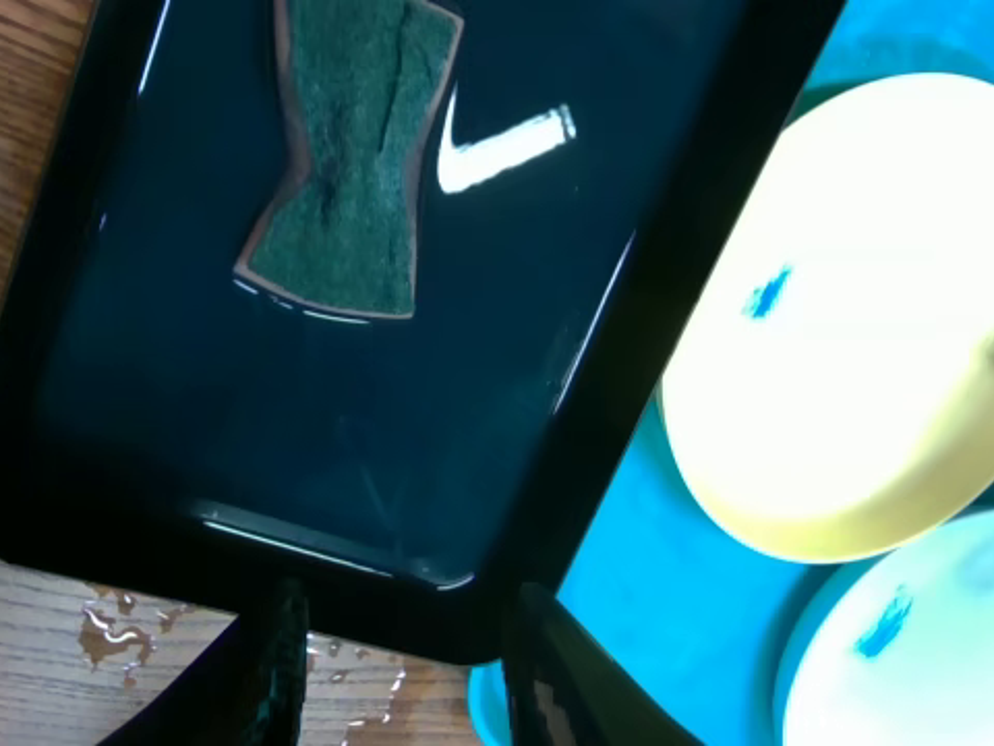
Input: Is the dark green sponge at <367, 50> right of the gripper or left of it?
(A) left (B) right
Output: (A) left
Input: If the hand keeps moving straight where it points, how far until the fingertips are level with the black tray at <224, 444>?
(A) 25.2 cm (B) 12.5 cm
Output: (B) 12.5 cm
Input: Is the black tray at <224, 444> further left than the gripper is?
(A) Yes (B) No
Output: (A) Yes
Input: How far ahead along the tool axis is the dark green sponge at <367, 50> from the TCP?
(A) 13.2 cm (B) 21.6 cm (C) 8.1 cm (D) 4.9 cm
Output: (A) 13.2 cm
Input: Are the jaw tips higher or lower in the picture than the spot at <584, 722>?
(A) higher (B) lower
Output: (A) higher
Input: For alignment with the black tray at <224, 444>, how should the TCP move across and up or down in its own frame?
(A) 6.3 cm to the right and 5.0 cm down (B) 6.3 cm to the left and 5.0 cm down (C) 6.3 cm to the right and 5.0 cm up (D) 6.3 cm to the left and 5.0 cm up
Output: (B) 6.3 cm to the left and 5.0 cm down
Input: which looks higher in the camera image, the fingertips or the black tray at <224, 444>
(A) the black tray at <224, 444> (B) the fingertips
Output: (A) the black tray at <224, 444>
